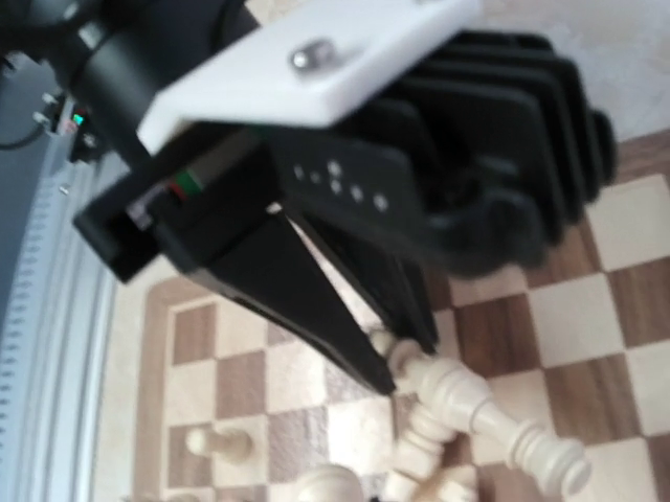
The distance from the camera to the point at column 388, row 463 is 7.7 in.
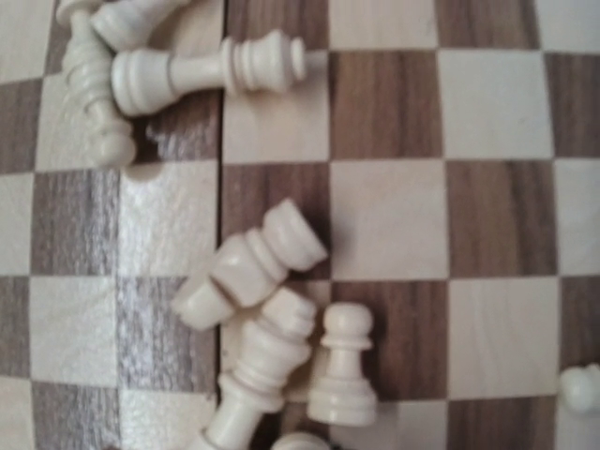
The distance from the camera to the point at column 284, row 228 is 4.2 in.
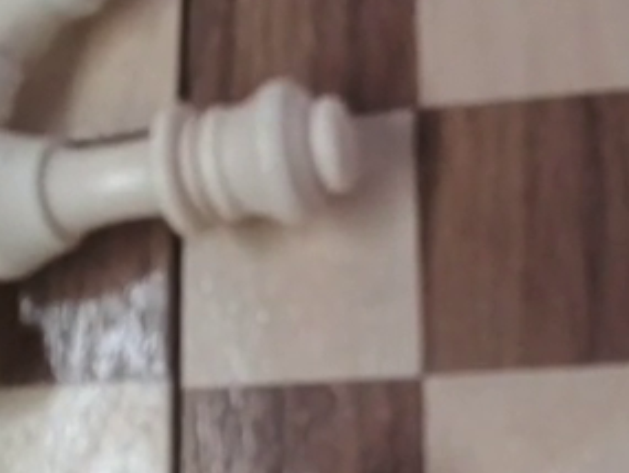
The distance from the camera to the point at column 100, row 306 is 5.3 in.
